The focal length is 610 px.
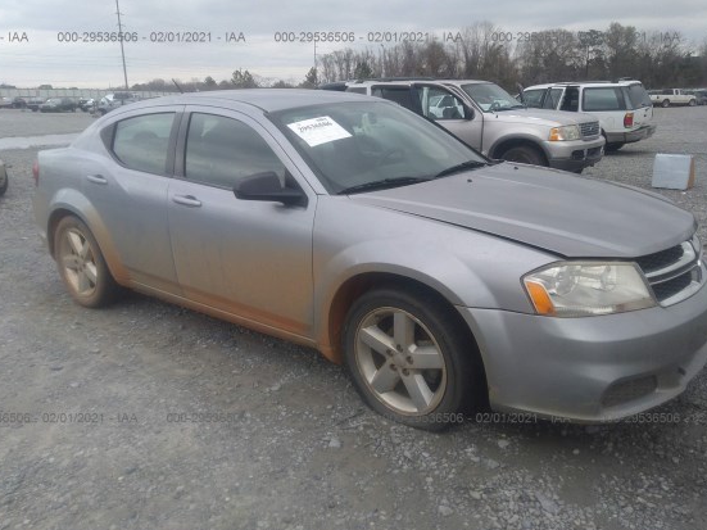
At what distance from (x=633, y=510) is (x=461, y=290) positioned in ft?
3.58

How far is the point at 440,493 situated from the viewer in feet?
8.30

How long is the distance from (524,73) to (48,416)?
6104cm

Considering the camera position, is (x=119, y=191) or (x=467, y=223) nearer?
(x=467, y=223)

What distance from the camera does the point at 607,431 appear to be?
2878 mm

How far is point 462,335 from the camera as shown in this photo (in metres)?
2.64

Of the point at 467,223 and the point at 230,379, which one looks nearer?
the point at 467,223

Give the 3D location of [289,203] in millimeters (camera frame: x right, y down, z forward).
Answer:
(-328, -316, 3154)

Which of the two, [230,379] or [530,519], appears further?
[230,379]

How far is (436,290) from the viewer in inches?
104

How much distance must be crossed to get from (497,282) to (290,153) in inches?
54.7

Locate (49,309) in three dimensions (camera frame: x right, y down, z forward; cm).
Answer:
(-234, 35, 481)

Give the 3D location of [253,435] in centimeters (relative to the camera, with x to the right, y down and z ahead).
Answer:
(-49, 83, 300)

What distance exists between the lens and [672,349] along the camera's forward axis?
2.46 m

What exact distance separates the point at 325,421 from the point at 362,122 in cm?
179

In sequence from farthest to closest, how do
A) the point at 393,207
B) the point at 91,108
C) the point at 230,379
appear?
the point at 91,108, the point at 230,379, the point at 393,207

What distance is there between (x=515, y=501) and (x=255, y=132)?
7.56 ft

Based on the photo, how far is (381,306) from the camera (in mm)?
2875

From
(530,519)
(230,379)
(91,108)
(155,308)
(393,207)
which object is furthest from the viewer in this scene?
(91,108)

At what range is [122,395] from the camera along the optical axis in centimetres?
345

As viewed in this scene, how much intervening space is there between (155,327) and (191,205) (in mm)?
1195

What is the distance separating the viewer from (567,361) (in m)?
2.37

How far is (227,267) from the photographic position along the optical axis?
11.4 feet
